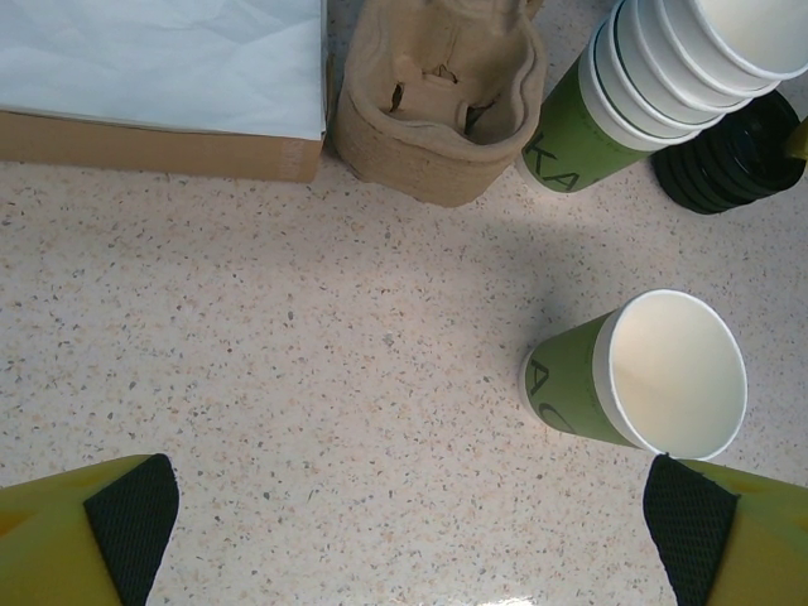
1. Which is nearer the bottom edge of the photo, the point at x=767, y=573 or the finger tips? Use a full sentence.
The point at x=767, y=573 is closer to the bottom edge than the finger tips.
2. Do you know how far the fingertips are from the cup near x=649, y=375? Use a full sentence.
From the end effector fingertips to the cup near x=649, y=375 it is 266 mm.
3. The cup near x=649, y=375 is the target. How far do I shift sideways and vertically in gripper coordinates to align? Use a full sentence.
To center the cup near x=649, y=375 on the tool axis, the gripper moves 151 mm right and 109 mm down.
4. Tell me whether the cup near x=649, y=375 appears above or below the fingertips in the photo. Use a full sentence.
In the photo, the cup near x=649, y=375 is above the fingertips.
